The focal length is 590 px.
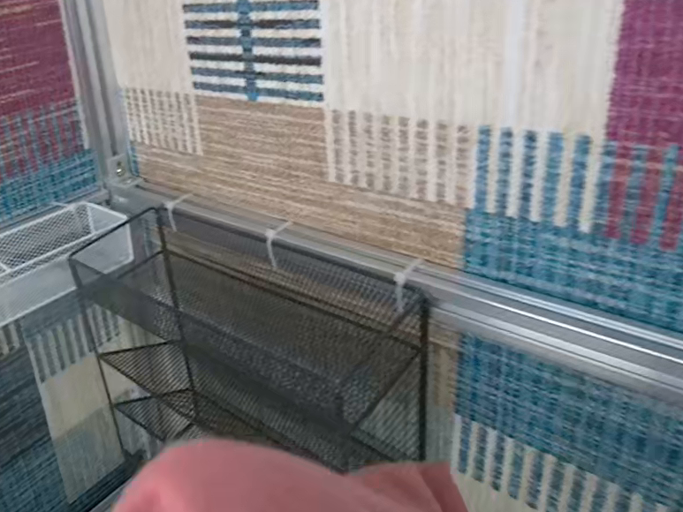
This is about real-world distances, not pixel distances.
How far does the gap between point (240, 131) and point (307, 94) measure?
8.9 cm

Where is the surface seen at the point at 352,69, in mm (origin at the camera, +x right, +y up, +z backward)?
(4, 136, -477)

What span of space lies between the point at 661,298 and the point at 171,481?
1.341 feet

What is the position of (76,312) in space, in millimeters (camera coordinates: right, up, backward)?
(-337, -69, -706)

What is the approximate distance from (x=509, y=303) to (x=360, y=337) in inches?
5.36

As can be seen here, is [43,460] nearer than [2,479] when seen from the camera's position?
No

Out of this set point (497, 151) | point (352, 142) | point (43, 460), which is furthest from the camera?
point (43, 460)

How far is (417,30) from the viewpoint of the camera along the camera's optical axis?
1.440 feet

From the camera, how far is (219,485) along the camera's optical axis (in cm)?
9.3

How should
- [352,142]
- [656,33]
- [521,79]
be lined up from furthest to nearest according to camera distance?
[352,142], [521,79], [656,33]

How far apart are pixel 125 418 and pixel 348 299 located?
0.471 meters

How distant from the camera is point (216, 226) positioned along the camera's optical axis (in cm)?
59.4

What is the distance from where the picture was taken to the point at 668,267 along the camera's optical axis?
42.5 cm

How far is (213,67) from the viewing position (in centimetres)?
55.2

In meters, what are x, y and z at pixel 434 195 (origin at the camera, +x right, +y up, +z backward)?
(0.065, 0.044, -0.488)

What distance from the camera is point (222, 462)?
0.097 metres

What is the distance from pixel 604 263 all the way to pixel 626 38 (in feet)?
0.444

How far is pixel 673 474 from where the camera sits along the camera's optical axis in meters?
0.486

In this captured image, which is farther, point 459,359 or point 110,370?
point 110,370

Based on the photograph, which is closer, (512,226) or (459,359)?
(512,226)

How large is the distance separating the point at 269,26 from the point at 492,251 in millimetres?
245

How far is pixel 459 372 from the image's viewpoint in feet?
1.807

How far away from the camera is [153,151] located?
2.132ft
